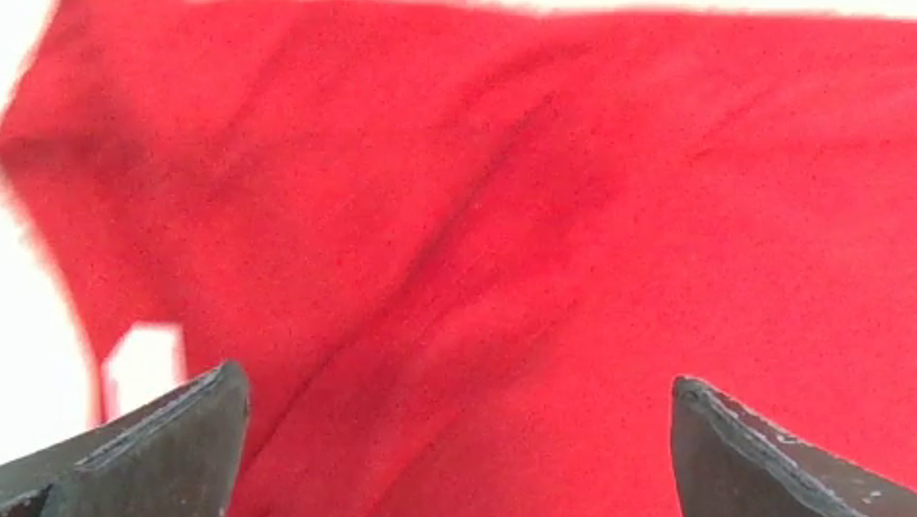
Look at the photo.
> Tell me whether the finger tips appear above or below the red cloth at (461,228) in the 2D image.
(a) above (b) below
b
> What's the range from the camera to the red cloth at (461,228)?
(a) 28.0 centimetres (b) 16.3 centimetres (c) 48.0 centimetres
a
